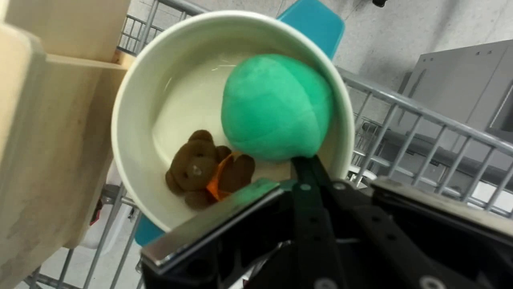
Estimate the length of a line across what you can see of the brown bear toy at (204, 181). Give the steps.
True size ≈ 4.2 cm
Edges: (190, 206), (225, 146)
Size in pixels = √((225 − 190)² + (206 − 146)²) = 69 px
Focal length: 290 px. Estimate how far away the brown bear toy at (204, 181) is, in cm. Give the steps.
Depth = focal length × true size / size in pixels = 290 × 4.2 / 69 = 17.7 cm
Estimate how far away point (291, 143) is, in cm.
15.1
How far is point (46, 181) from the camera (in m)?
0.146
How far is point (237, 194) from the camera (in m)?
0.121
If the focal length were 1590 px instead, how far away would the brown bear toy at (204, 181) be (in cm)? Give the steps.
Depth = focal length × true size / size in pixels = 1590 × 4.2 / 69 = 96.8 cm
